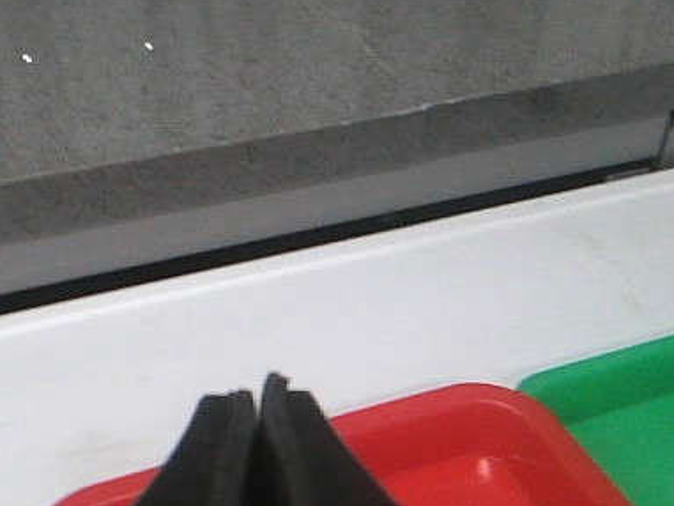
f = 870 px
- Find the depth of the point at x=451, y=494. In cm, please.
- ~44.2 cm.
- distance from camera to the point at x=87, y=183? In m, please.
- ~0.499 m.
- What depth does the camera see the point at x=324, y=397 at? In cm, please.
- ~49.3 cm.
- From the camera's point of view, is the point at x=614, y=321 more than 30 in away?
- No.
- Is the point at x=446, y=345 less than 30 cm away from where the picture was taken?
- No.
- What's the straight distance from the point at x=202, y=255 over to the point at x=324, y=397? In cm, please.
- ~14.8 cm.
